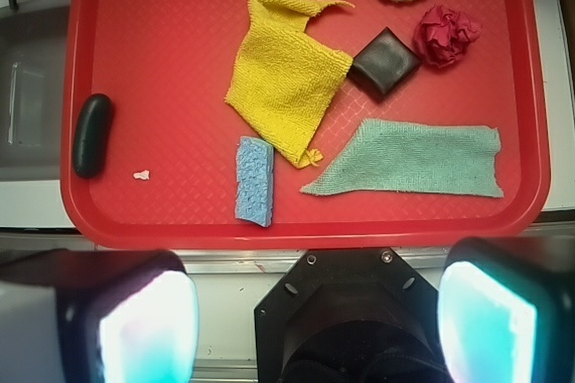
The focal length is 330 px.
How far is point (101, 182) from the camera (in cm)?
28.6
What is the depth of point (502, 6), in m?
0.282
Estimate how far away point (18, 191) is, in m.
0.290
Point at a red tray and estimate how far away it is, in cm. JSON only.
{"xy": [155, 39], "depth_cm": 29.3}
